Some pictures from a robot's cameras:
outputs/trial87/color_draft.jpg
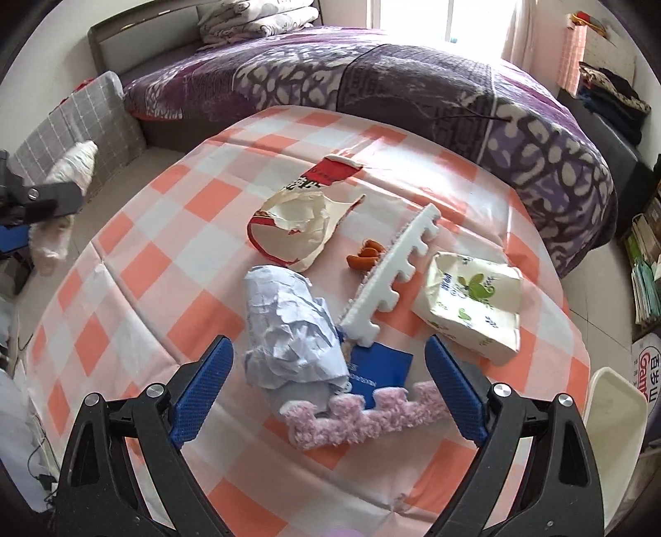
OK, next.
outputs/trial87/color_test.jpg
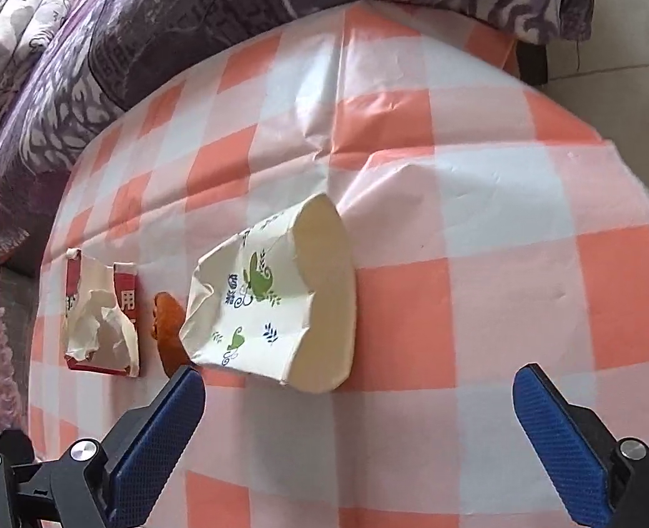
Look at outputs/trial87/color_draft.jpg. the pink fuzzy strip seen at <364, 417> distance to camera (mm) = 115
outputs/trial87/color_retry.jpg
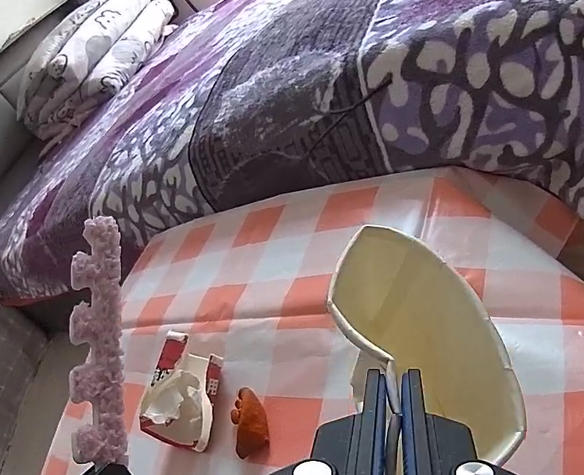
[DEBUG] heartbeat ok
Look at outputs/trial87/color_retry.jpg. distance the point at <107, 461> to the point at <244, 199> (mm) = 436
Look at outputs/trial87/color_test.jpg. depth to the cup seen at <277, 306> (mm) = 160
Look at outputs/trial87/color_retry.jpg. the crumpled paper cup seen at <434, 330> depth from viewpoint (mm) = 136
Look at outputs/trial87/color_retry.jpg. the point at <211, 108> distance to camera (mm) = 620
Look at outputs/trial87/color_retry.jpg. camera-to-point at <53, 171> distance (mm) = 1334
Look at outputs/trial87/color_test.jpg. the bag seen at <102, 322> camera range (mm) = 229
